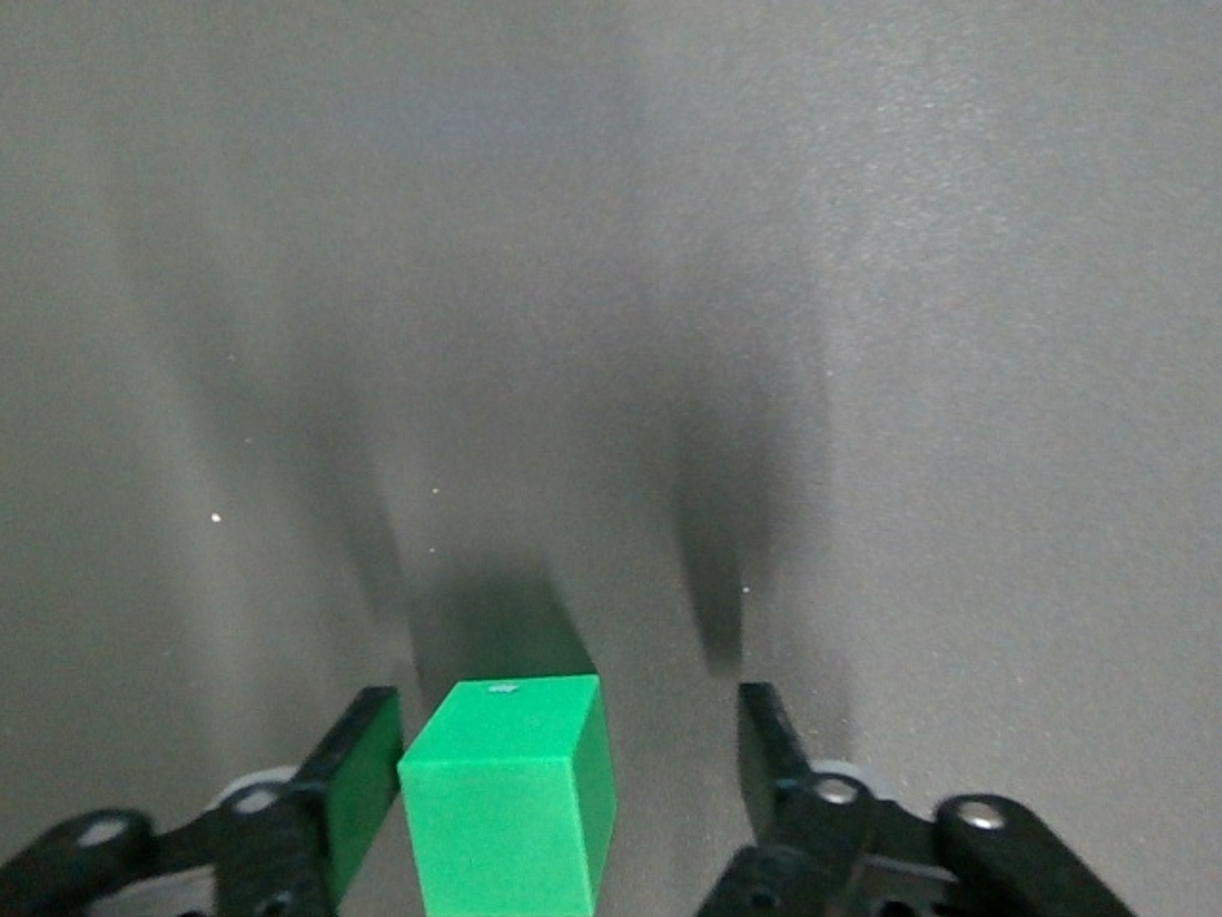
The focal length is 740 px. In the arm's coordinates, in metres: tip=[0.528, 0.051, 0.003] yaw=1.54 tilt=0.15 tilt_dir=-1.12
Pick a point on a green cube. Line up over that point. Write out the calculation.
Green cube: at (506, 778)
Spot straight below the gripper: (570, 746)
Offset right in the picture ~ -0.003 m
Offset up in the picture ~ 0.015 m, after correcting for the viewing angle (in raw pixels, the point is below the landing spot)
Picture right, in the arm's axes = (cos(yaw), sin(yaw)) = (cos(1.54), sin(1.54)) = (0.031, 1.000)
Picture up, in the arm's axes = (-sin(yaw), cos(yaw)) = (-1.000, 0.031)
Move = offset right * picture right + offset up * picture up = -0.003 * (0.031, 1.000) + 0.015 * (-1.000, 0.031) = (-0.015, -0.003) m
New position = tip + move = (0.528, 0.051) + (-0.015, -0.003) = (0.513, 0.048) m
Distance to move = sqrt((-0.015)**2 + (-0.003)**2) = 0.015 m
Lined up before moving (within 0.02 m)? 0.015 < 0.02, so yes
